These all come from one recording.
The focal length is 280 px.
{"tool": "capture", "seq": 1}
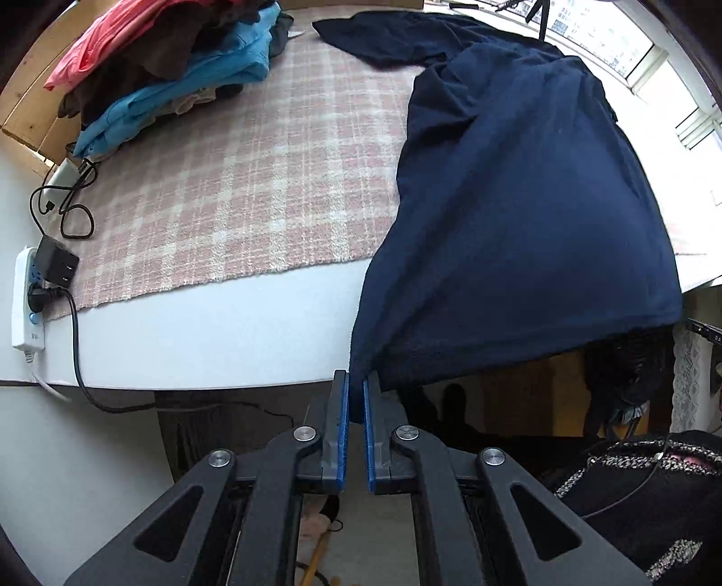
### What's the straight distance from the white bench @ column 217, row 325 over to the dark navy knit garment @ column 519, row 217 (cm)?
~23.0 centimeters

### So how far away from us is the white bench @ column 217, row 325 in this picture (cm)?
~16.5 centimeters

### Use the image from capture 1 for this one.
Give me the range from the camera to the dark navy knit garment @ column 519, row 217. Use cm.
~17.8 centimeters

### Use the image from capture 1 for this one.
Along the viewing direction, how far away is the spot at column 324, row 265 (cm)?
~17.5 centimeters

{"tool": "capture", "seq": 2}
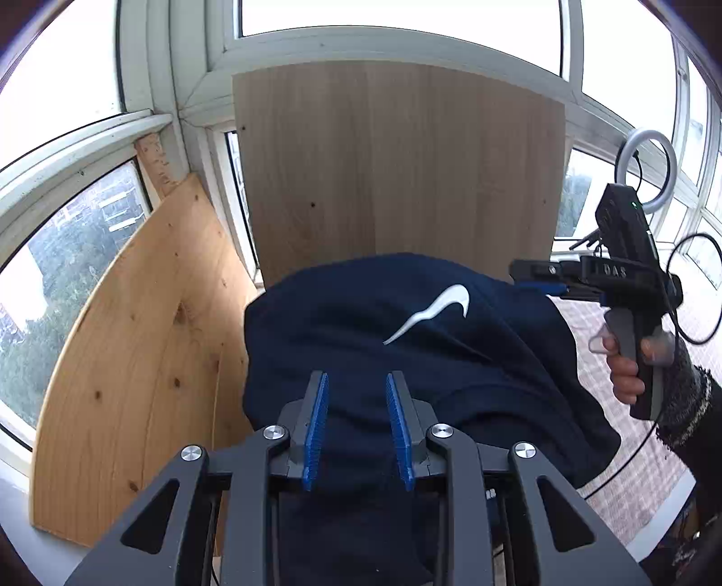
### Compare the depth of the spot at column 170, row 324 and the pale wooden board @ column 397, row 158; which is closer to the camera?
The spot at column 170, row 324

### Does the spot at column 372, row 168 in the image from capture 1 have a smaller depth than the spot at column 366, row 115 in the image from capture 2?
Yes

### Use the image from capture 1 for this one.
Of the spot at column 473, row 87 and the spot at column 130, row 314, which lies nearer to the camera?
The spot at column 130, row 314

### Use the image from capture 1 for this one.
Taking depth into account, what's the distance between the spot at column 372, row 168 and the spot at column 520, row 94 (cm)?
~22.2 centimeters

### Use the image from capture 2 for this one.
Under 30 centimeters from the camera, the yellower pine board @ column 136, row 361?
Yes

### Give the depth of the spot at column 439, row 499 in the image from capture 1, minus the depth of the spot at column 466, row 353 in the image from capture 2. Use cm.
-13.3 centimeters

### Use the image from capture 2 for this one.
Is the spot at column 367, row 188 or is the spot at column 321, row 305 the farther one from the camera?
The spot at column 367, row 188

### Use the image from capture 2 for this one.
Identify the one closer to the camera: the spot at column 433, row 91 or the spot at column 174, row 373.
The spot at column 174, row 373

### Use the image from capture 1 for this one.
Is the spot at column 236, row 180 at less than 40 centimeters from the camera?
Yes

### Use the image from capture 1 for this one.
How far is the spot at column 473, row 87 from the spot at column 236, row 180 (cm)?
~25.7 centimeters

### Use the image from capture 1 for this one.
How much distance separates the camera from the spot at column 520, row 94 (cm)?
~20.5 centimeters

